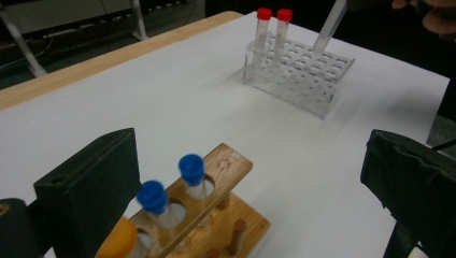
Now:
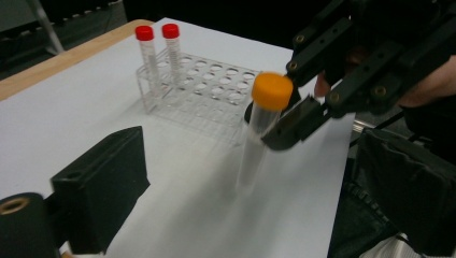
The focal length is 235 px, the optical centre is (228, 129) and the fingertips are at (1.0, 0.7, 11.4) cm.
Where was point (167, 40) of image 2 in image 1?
[279, 22]
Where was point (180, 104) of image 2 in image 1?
[276, 78]
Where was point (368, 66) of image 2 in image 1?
out of view
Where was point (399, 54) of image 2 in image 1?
out of view
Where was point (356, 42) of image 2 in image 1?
out of view
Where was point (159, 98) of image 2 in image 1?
[258, 71]
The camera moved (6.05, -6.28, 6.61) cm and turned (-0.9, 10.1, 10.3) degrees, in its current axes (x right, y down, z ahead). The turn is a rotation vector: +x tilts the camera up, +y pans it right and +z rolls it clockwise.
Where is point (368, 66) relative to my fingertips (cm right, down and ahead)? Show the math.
Same point in image 1: out of view, so can't triangulate
Depth by eye ~ 12.8 cm
Right of the camera = (x - centre x) * depth / focal length = (368 - 228) * 12.8 / 235 = 7.6 cm
Down from the camera = (y - centre y) * depth / focal length = (66 - 129) * 12.8 / 235 = -3.4 cm
From the fingertips = (right, down, depth) - fingertips = (7.6, -3.4, 12.8) - (1.0, 0.7, 11.4) = (6.6, -4.1, 1.4) cm
Between the fingers? no
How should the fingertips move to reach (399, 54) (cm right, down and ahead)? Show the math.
Same point in image 1: out of view, so can't triangulate
Depth by eye ~ 12.5 cm
Right of the camera ~ 9.3 cm
Down from the camera ~ -4.1 cm
From the fingertips = (right, down, depth) - fingertips = (9.3, -4.1, 12.5) - (1.0, 0.7, 11.4) = (8.3, -4.8, 1.1) cm
Between the fingers? no
